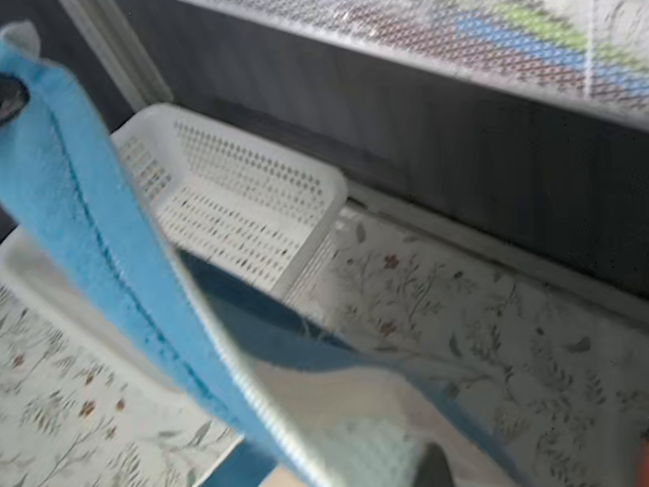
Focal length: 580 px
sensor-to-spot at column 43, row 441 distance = 68.6 cm
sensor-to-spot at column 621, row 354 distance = 52.8 cm
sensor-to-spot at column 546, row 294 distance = 58.2 cm
